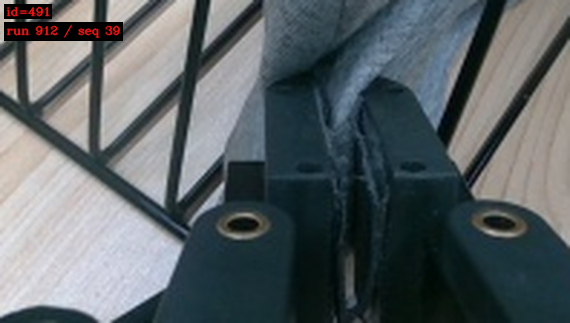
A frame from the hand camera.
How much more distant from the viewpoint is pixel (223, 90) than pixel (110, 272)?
2.8cm
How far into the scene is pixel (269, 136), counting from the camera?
9.5cm
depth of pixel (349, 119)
11.2cm
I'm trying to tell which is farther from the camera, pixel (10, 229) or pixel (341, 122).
pixel (10, 229)
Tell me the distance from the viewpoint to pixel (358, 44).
11.8cm
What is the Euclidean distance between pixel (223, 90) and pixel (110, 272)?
6.7cm
